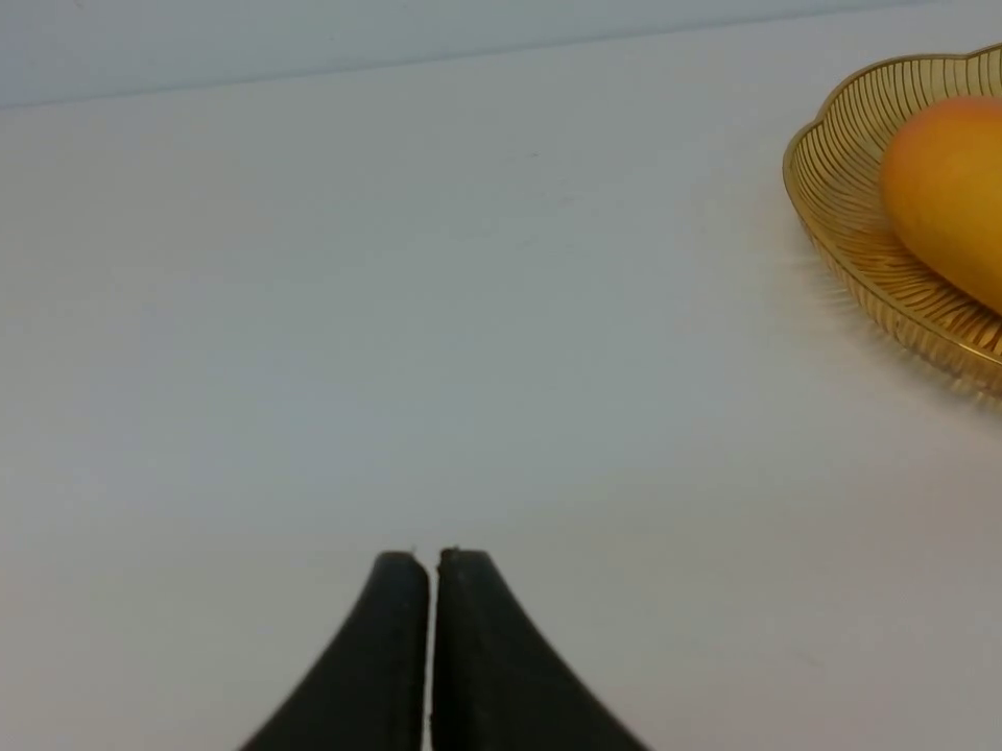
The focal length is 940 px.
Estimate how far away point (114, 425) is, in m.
0.352
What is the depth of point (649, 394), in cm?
33.7
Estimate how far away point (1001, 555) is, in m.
0.272
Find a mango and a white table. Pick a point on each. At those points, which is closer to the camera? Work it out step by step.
Mango: at (993, 208), depth: about 31.2 cm
White table: at (156, 366), depth: about 37.6 cm
Depths: 31.2 < 37.6
Closer to the camera: mango
